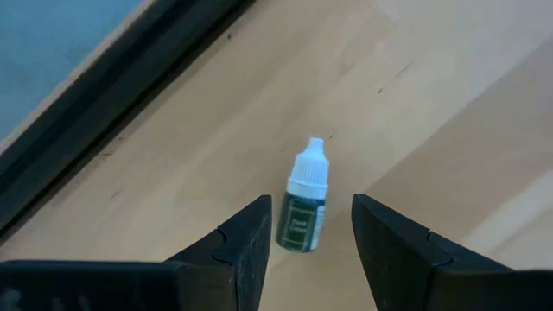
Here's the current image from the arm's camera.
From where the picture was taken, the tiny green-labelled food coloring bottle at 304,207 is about 0.12 m away.
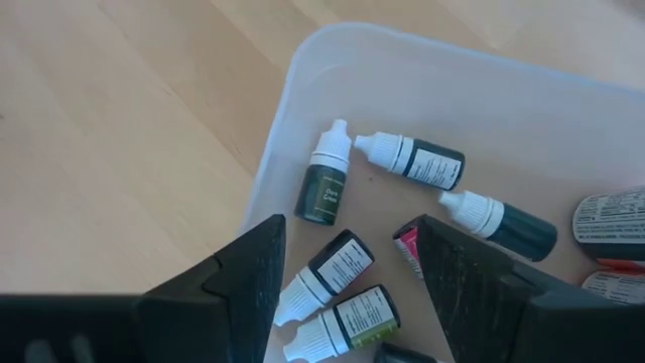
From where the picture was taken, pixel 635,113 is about 0.17 m away.
